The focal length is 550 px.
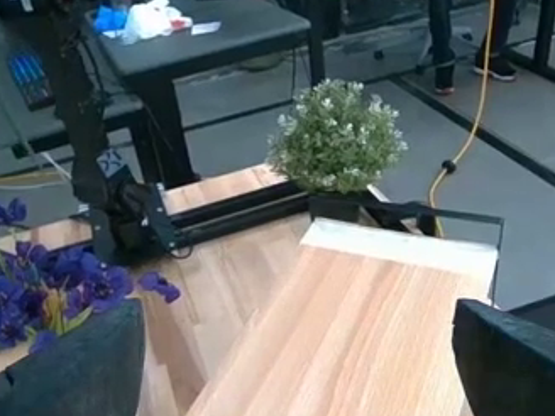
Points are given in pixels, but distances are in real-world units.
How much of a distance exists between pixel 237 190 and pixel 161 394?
1.357ft

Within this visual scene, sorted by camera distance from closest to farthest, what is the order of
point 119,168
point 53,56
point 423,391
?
point 423,391, point 53,56, point 119,168

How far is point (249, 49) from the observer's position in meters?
1.235

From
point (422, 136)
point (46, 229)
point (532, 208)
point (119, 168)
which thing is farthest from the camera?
point (422, 136)

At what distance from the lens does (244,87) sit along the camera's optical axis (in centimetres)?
346.1

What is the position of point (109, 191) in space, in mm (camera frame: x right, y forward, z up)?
(-235, 756, 22)

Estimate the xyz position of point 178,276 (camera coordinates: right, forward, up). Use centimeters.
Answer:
(-14.6, 79.9, -10.1)

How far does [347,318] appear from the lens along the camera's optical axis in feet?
1.609

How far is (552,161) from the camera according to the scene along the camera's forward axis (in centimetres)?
246.2

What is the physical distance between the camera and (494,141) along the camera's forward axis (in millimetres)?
2659

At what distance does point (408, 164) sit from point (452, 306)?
2.153 meters

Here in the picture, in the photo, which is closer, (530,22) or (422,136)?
(422,136)

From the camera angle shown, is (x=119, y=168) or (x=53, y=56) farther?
(x=119, y=168)

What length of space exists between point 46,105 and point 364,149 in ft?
2.687

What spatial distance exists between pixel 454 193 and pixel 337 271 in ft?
6.329

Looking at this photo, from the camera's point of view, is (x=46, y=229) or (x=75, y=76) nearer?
(x=75, y=76)

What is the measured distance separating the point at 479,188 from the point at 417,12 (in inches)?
69.91

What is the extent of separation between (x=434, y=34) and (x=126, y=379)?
10.685 feet

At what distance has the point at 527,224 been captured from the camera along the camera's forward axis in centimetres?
213.5

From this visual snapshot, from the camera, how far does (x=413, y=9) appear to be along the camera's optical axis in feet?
11.961

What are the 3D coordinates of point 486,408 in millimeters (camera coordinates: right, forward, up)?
(35, 93, -34)

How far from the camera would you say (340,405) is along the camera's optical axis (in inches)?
16.35

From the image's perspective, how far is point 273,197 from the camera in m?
0.897
